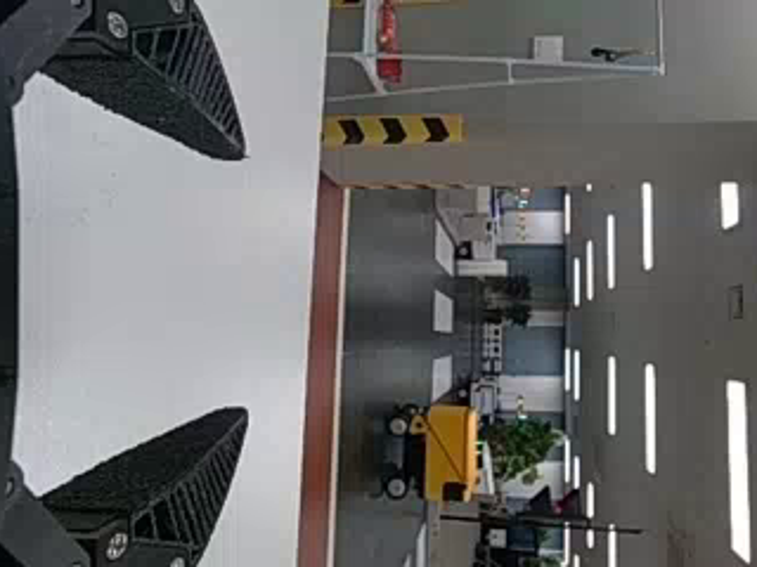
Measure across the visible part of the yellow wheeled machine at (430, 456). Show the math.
Actual size ≈ 73.0 cm
Edge pixels: (430, 407), (430, 499)
Size in pixels = 499 − 407 = 92 px
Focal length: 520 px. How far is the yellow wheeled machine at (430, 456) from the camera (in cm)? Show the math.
Depth = focal length × actual size / size in pixels = 520 × 73.0 / 92 = 412.6 cm
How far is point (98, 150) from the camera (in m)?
0.28
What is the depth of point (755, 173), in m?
2.60
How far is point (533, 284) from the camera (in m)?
12.11
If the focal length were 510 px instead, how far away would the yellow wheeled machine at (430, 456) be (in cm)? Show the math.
Depth = focal length × actual size / size in pixels = 510 × 73.0 / 92 = 404.7 cm
